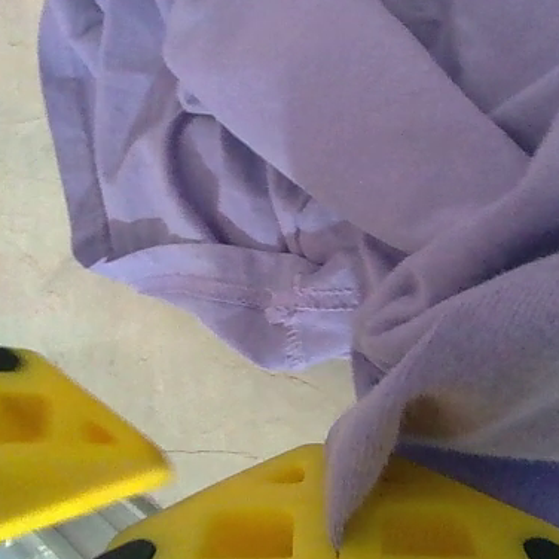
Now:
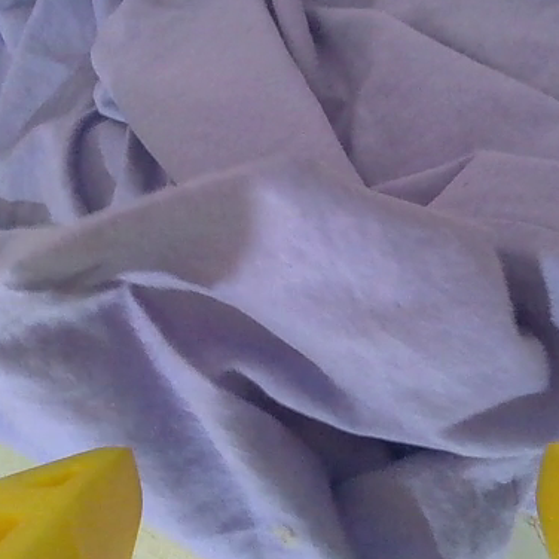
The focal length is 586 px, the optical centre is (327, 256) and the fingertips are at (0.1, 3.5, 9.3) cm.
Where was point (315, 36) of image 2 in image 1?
out of view
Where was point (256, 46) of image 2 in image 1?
out of view
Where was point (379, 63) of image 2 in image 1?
out of view
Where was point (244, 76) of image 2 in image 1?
[317, 24]
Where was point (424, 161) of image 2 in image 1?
[552, 57]
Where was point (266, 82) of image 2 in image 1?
[343, 22]
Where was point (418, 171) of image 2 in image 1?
[546, 72]
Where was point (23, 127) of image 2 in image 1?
[123, 146]
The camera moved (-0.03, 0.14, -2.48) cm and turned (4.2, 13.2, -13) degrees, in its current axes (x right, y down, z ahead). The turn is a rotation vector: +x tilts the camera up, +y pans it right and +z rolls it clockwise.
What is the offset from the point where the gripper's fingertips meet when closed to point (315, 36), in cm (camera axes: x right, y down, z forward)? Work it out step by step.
Match in image 1: out of view, so can't triangulate
Estimated depth ~ 21.2 cm
Right of the camera = (x - centre x) * depth / focal length = (315 - 327) * 21.2 / 586 = -0.4 cm
Down from the camera = (y - centre y) * depth / focal length = (36 - 256) * 21.2 / 586 = -8.0 cm
Offset = (right, down, depth) - fingertips = (-0.4, -8.0, 21.2) - (0.1, 3.5, 9.3) = (-0.5, -11.5, 11.9) cm
Between the fingers? no
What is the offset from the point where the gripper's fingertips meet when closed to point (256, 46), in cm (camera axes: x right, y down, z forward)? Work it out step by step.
Match in image 1: out of view, so can't triangulate
Estimated depth ~ 20.1 cm
Right of the camera = (x - centre x) * depth / focal length = (256 - 327) * 20.1 / 586 = -2.4 cm
Down from the camera = (y - centre y) * depth / focal length = (46 - 256) * 20.1 / 586 = -7.2 cm
Offset = (right, down, depth) - fingertips = (-2.4, -7.2, 20.1) - (0.1, 3.5, 9.3) = (-2.5, -10.7, 10.8) cm
Between the fingers? no
